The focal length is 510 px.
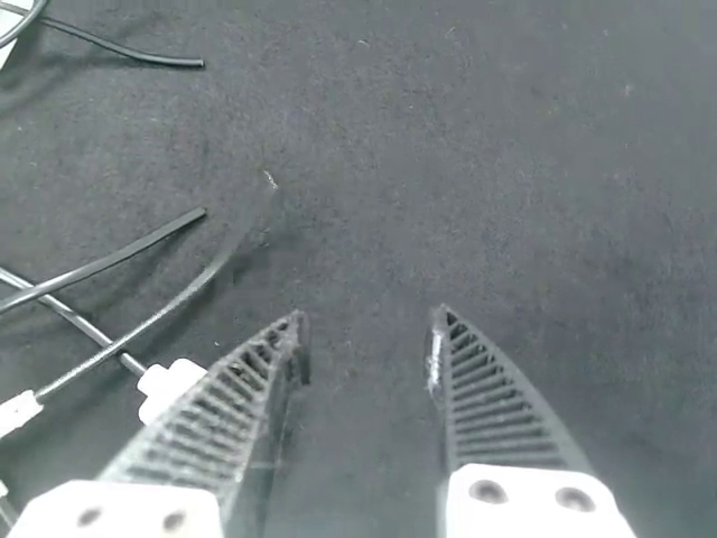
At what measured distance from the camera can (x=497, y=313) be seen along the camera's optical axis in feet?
0.76

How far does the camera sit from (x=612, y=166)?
0.26 m

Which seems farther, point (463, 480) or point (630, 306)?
point (630, 306)

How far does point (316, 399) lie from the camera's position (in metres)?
0.21

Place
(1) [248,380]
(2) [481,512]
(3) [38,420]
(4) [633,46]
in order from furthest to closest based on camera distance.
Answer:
(4) [633,46], (3) [38,420], (1) [248,380], (2) [481,512]

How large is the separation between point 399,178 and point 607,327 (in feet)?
0.39

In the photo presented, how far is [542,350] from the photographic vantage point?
228 mm

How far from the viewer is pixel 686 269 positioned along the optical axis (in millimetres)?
245

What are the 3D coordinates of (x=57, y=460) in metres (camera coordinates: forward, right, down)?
(0.199, -0.115, 0.077)

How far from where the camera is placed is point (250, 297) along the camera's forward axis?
223 mm

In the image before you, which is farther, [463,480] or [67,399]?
[67,399]

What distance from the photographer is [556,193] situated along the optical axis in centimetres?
25.1

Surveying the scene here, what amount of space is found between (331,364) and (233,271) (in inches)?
2.34

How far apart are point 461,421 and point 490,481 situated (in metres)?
0.02

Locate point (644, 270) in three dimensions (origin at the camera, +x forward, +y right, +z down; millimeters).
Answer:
(243, 139, 4)

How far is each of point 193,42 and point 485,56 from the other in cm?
15.1

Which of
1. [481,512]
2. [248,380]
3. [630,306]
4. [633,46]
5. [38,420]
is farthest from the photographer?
[633,46]

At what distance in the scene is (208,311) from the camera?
220 mm

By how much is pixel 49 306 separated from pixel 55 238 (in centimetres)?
3.1

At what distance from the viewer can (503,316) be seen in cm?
23.1

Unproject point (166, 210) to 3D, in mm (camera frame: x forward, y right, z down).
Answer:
(231, -84, -23)

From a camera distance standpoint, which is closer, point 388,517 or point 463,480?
point 463,480

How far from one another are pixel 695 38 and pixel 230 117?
262 millimetres
